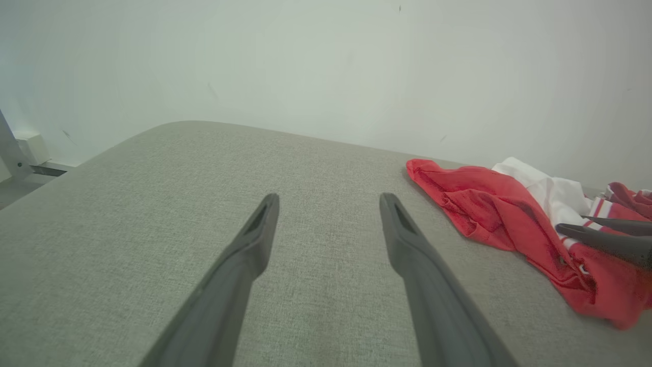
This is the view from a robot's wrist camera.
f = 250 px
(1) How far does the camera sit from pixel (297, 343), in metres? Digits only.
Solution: 0.166
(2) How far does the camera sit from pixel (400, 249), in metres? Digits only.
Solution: 0.083
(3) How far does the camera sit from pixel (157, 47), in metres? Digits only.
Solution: 0.542
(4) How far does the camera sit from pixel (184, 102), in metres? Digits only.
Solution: 0.600
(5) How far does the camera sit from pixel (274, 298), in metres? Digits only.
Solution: 0.187
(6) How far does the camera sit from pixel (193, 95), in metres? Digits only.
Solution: 0.591
